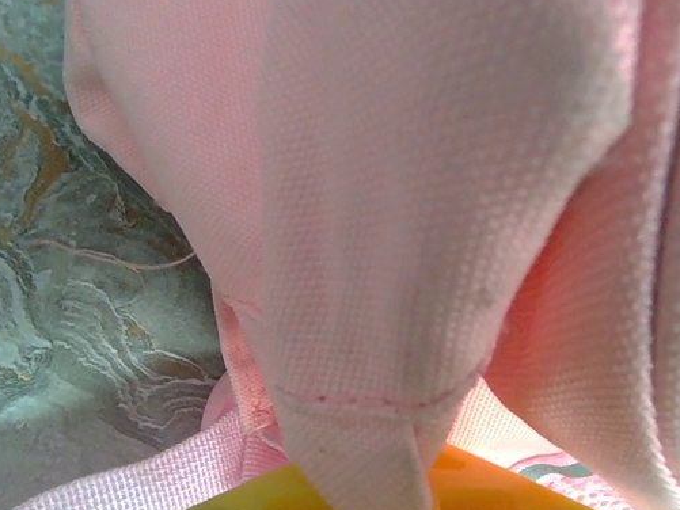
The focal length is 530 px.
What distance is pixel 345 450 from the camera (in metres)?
0.062

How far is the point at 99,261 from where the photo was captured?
0.392 ft

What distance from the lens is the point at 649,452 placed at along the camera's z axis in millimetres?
62

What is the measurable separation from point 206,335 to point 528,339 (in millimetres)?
91

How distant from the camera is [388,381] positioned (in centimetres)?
5.9

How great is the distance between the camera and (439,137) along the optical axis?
0.169ft

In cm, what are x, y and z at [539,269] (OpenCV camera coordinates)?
(2.4, 0.2, 6.1)

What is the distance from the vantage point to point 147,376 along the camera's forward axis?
12.9 cm

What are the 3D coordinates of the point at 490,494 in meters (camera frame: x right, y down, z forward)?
(0.020, 0.032, 0.069)

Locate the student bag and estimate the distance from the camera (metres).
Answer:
[456,212], 0.052 metres

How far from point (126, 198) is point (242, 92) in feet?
0.184

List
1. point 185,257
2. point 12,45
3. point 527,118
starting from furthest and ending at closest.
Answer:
point 185,257, point 12,45, point 527,118

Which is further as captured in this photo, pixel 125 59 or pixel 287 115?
pixel 125 59

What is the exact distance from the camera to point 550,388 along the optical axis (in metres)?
0.067

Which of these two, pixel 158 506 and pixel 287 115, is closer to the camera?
pixel 287 115

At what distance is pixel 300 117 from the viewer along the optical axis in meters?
0.063

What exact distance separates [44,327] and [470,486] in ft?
0.301

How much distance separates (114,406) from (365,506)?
0.270 ft
